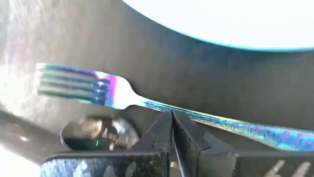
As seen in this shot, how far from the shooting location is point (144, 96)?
4.60 inches

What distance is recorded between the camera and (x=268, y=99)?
0.100 m

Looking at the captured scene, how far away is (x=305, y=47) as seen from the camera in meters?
0.093

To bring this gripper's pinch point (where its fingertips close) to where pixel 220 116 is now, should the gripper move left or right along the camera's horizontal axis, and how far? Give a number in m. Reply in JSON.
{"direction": "right", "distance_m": 0.032}

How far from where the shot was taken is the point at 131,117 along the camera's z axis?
11.8 centimetres

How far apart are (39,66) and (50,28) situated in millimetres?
33

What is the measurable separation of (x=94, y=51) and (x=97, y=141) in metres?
0.067

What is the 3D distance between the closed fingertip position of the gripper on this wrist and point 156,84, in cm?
2.6

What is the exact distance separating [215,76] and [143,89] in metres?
0.051

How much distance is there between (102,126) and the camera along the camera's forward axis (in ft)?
0.390

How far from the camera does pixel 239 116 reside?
10.6 cm

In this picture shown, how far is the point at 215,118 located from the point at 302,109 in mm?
52

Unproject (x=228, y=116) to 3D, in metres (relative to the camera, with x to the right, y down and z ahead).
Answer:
(0.047, 0.018, 0.107)

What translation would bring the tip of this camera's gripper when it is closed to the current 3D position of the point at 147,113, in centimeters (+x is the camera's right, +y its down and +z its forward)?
(-1.8, -0.2, 0.6)

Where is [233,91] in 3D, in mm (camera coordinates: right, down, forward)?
(49, 1, 103)

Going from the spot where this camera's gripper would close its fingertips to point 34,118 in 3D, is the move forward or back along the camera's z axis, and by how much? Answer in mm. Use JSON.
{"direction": "forward", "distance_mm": 29}

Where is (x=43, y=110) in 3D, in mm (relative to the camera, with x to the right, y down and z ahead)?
(-99, 18, 135)

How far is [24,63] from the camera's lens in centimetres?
13.3

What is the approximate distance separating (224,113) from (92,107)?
98 mm

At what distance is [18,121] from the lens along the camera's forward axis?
0.457 feet

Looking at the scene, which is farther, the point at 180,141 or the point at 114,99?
the point at 114,99

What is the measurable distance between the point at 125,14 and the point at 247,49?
0.280 ft

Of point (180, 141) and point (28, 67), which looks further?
point (28, 67)

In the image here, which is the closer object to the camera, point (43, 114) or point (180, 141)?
point (180, 141)

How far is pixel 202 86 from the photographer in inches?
4.23
